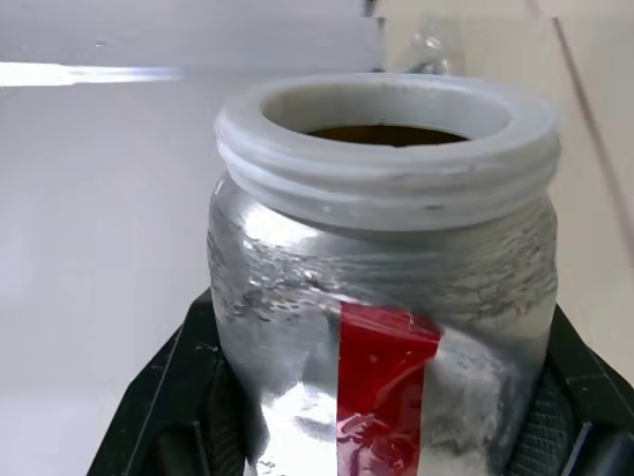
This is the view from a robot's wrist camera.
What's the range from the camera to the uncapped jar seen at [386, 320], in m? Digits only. 0.05
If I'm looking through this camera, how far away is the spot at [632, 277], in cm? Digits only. 18
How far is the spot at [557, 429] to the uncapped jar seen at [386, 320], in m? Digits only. 0.03
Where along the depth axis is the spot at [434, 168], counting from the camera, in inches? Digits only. 2
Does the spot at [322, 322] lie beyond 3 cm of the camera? yes
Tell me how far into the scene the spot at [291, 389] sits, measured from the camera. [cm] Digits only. 6
